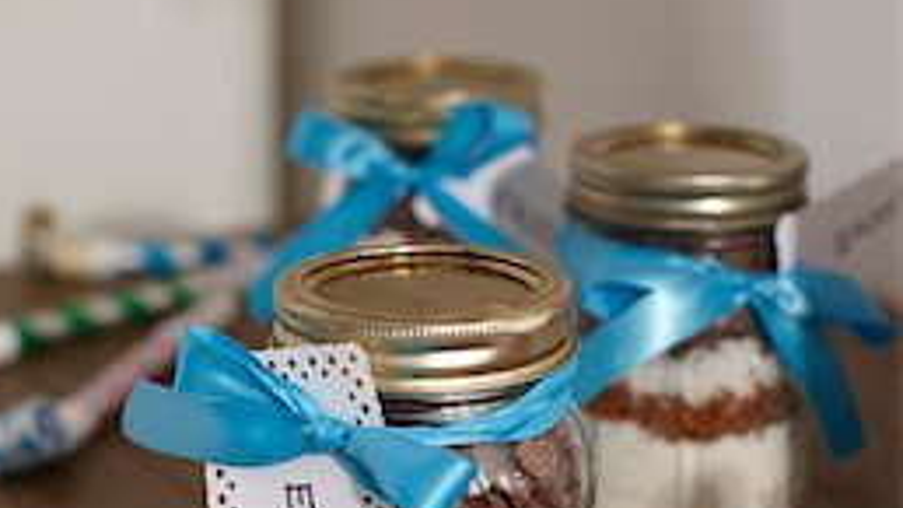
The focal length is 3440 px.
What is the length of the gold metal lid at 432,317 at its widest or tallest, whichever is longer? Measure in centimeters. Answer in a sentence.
Physically, the gold metal lid at 432,317 is about 6.7 cm in length.

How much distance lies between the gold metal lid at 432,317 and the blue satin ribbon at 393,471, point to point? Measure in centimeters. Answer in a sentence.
Going straight from the gold metal lid at 432,317 to the blue satin ribbon at 393,471 covers 3.9 cm.

